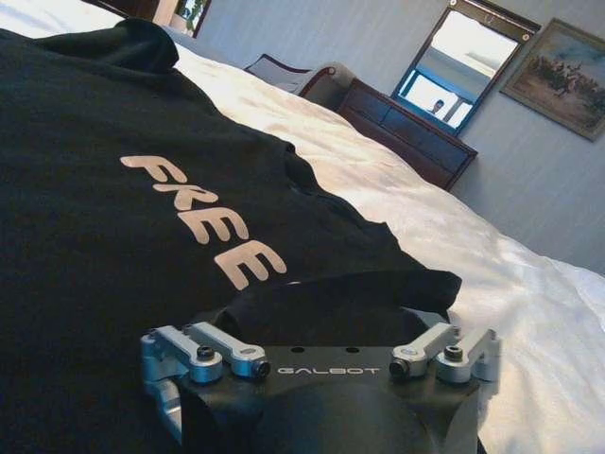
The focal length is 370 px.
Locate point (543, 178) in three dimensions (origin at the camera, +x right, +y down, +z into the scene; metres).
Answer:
(1.960, -0.413, 2.943)

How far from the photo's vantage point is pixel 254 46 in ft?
12.674

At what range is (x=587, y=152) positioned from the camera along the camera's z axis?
2.800 m

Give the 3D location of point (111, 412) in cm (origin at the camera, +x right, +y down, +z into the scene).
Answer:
(-7.1, 7.0, 13.9)

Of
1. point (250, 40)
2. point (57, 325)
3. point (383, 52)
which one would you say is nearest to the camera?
point (57, 325)

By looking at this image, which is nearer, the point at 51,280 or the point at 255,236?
the point at 51,280

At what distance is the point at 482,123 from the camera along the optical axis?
307.2cm

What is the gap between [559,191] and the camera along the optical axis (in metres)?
2.908

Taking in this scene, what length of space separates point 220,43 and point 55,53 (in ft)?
13.736

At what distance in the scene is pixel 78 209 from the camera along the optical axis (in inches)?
8.07

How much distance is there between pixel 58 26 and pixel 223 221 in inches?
14.84

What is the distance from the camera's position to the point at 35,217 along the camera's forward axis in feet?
0.600

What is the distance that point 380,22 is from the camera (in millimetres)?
3301

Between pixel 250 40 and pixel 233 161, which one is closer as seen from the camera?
pixel 233 161

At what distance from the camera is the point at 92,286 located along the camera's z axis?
17.3 cm

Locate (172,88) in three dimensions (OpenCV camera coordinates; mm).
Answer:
(-145, -163, 423)

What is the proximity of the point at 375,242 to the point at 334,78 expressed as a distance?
277.4cm

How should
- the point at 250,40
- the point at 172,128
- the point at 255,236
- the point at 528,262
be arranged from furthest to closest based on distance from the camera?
the point at 250,40 > the point at 528,262 > the point at 172,128 > the point at 255,236

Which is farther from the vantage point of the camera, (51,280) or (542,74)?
(542,74)

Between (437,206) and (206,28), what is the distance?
161.29 inches

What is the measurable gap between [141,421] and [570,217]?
3533 mm

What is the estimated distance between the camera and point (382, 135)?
297.9cm

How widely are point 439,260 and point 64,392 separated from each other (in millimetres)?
458
